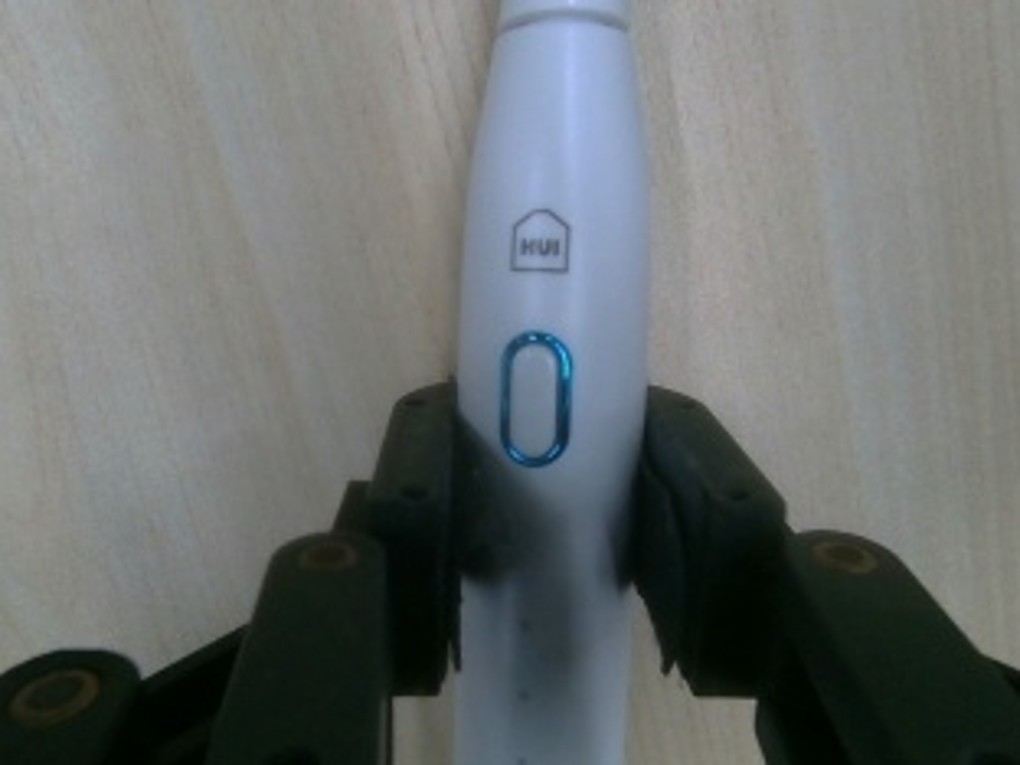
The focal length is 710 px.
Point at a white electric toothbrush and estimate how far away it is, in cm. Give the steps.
Location: (547, 328)
Opposite edges: (456, 392), (645, 392)
Span in pixels = 645 - 456 = 189 px
Actual span ≈ 2.3 cm
Depth = focal length * actual span / span in pixels = 710 * 2.3 / 189 = 8.6 cm
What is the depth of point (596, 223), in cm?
8.0
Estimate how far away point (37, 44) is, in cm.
9.7
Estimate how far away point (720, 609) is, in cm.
7.3
